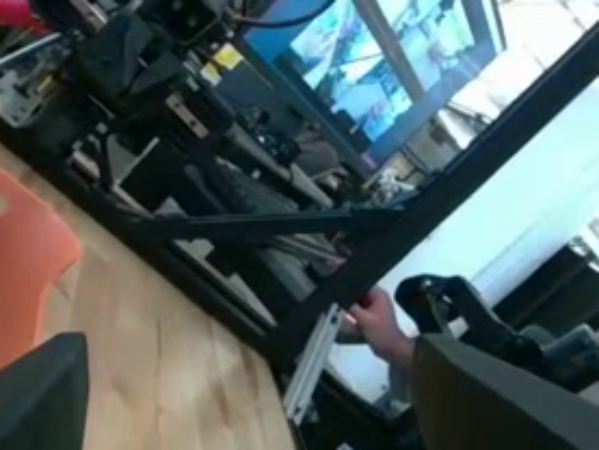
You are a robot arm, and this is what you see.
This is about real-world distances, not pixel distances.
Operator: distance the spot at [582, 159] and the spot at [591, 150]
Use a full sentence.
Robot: distance from the spot at [582, 159] to the spot at [591, 150] is roughly 0.06 m
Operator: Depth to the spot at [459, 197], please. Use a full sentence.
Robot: The estimated depth of the spot at [459, 197] from the camera is 0.80 m.
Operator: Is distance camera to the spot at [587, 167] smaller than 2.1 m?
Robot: No
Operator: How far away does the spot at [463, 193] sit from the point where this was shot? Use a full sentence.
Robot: Looking through the camera, the spot at [463, 193] is about 0.80 m away.
